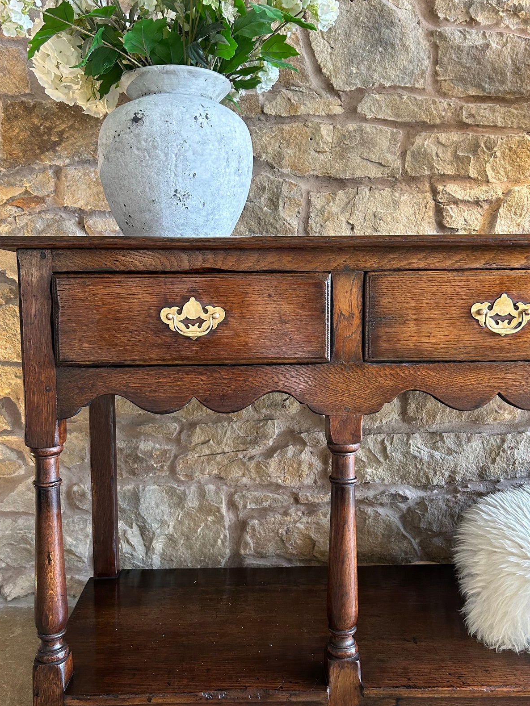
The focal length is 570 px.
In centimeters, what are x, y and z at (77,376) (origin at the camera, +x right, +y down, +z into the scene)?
(-32, 4, 97)

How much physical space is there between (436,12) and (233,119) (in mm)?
746

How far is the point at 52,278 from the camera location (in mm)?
948

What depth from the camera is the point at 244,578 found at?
1.45 m

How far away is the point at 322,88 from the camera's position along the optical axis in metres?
1.49

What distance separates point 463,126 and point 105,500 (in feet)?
4.35

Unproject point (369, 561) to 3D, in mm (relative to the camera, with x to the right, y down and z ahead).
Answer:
(286, 571, 1568)

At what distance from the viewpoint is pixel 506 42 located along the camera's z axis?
1.48 meters

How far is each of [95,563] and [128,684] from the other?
467 mm

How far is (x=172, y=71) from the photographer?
1.08 metres

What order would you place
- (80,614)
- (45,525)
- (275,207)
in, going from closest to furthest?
(45,525) < (80,614) < (275,207)

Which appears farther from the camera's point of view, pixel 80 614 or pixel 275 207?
pixel 275 207

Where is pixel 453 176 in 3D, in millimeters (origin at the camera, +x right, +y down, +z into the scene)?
(488, -457, 1508)

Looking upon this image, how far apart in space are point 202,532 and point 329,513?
1.13ft

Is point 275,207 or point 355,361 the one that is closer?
point 355,361

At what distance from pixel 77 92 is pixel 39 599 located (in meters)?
0.99

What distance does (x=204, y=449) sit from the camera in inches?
60.3

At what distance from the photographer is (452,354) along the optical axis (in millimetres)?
989

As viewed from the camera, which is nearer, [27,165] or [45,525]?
[45,525]

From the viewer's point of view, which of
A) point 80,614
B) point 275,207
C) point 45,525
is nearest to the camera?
point 45,525

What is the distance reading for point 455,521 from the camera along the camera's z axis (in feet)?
5.13

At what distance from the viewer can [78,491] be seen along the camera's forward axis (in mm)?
1527

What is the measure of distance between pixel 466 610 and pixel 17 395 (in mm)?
1215
